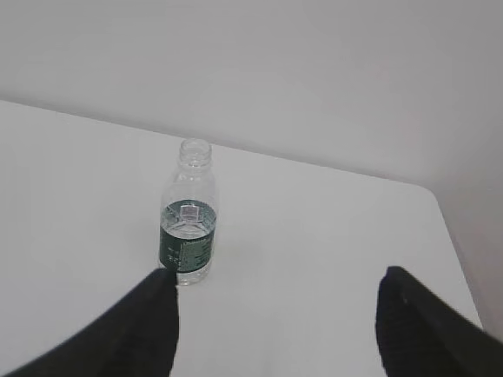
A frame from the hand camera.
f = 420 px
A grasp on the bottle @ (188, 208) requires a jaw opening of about 0.055 meters.
